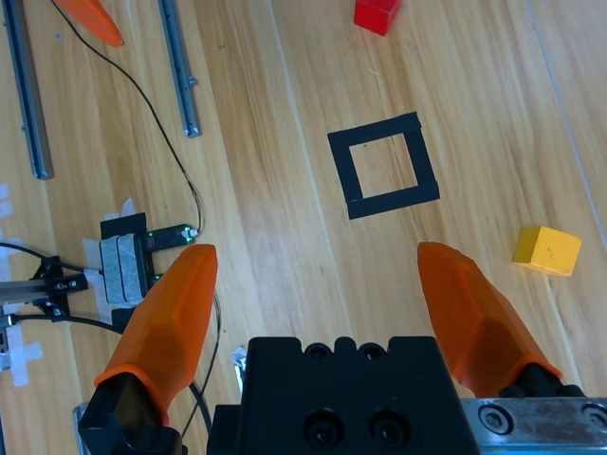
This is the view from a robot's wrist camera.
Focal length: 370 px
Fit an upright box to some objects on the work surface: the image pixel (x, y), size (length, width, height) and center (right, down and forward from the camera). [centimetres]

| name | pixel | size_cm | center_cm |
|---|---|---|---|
| yellow cube | [544, 249] | [4.6, 4.2, 4.0] | [24.4, 2.5, 37.6] |

